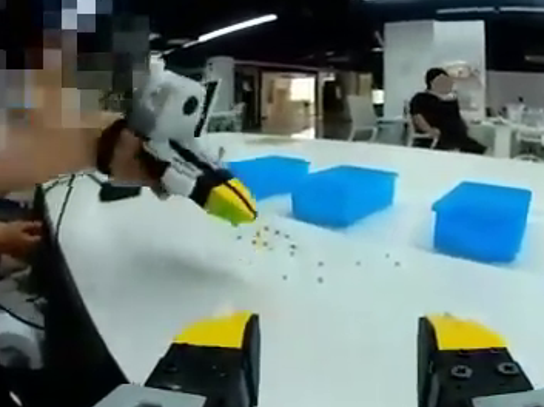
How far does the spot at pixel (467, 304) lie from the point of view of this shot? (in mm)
249
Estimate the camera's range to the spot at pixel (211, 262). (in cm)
37.6
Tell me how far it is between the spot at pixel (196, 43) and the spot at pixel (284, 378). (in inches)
206.9
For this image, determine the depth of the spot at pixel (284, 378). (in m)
0.203
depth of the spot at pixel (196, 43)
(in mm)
4609
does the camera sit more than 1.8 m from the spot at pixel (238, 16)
yes
